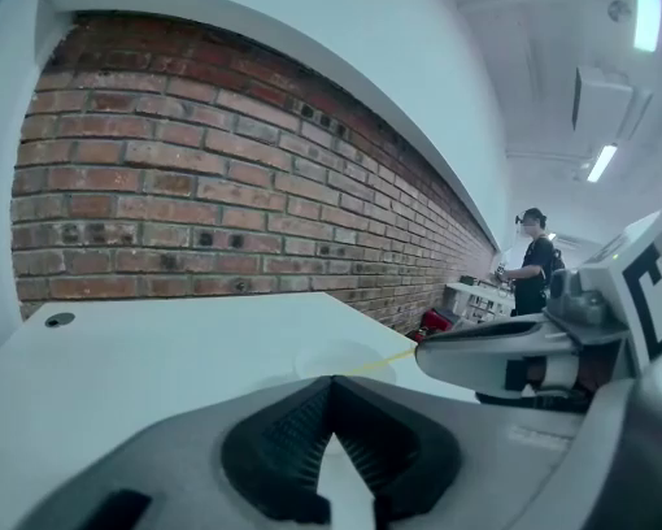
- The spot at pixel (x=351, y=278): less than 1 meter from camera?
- yes
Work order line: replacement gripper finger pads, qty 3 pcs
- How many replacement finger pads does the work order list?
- The work order lists 3 pcs of replacement gripper finger pads.
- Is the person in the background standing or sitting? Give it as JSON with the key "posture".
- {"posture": "standing"}
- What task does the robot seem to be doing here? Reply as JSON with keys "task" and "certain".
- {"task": "handling a thin yellow strand or strip over a white table", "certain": false}
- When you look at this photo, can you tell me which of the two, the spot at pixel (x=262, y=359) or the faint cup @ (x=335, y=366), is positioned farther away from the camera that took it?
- the spot at pixel (x=262, y=359)
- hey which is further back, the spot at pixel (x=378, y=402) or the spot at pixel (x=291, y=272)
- the spot at pixel (x=291, y=272)
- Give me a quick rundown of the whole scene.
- A gripper with black ridged fingers is in the foreground over a mostly bare white table, with another gripper-like arm on the right. Behind the table is a red brick wall set in white plaster. Farther back, someone in dark clothes and a cap is by another white table under ceiling lights.
